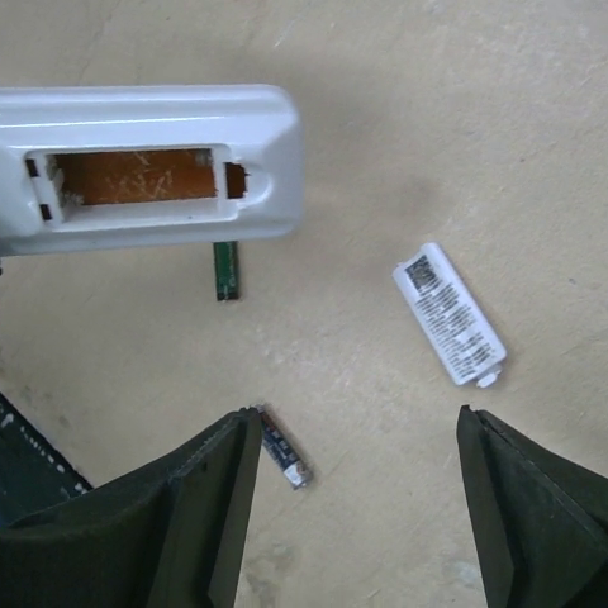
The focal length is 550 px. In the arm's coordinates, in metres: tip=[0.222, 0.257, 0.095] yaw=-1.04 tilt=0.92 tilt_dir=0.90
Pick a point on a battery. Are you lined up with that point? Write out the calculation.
Battery: at (279, 449)
Where the gripper would land if it went straight down: (448, 379)
Offset right in the picture ≈ -0.077 m
Offset up in the picture ≈ -0.034 m
Picture right, in the arm's axes = (cos(yaw), sin(yaw)) = (cos(-1.04), sin(-1.04)) = (0.506, -0.862)
Picture up, in the arm's axes = (-sin(yaw), cos(yaw)) = (0.862, 0.506)
Move = offset right * picture right + offset up * picture up = -0.077 * (0.506, -0.862) + (-0.034) * (0.862, 0.506) = (-0.068, 0.049) m
New position = tip + move = (0.222, 0.257) + (-0.068, 0.049) = (0.154, 0.306) m
Length of the move = sqrt((-0.068)^2 + 0.049^2) = 0.084 m
Lined up (within 0.02 m)? 0.084 >= 0.02, so no
